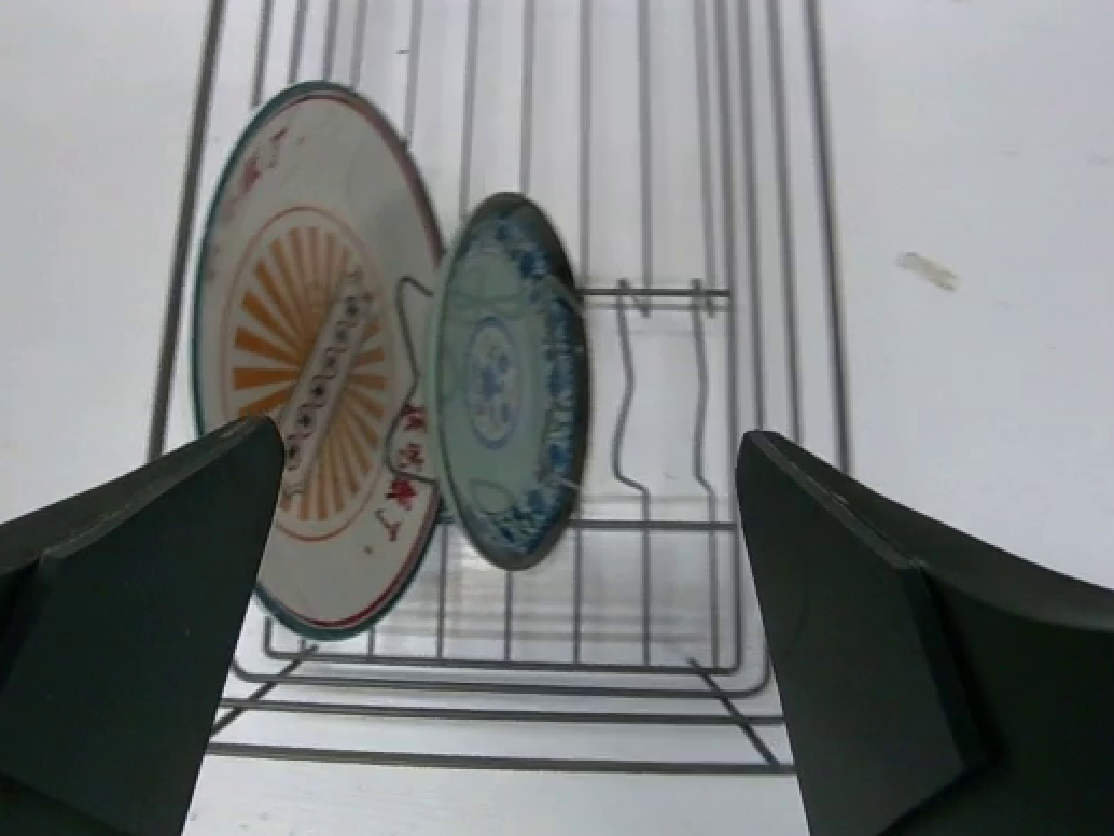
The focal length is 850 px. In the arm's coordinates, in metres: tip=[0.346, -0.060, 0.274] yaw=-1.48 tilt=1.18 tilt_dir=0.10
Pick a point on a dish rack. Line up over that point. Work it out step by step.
Dish rack: pixel (569, 48)
Going straight down, the gripper lands at: (527, 541)
Error right in the image ≈ 0.019 m
Error up in the image ≈ 0.264 m
Image right, in the arm's axes = (cos(yaw), sin(yaw)) = (cos(-1.48), sin(-1.48)) = (0.091, -0.996)
Image up, in the arm's axes = (-sin(yaw), cos(yaw)) = (0.996, 0.091)
Move = error right × image right + error up × image up = 0.019 × (0.091, -0.996) + 0.264 × (0.996, 0.091) = (0.265, 0.005) m
Target = tip + move = (0.346, -0.060) + (0.265, 0.005) = (0.611, -0.055) m
Distance to move = √(0.265² + 0.005²) = 0.265 m
Lined up before the move (within 0.02 m)? 0.265 ≥ 0.02, so no
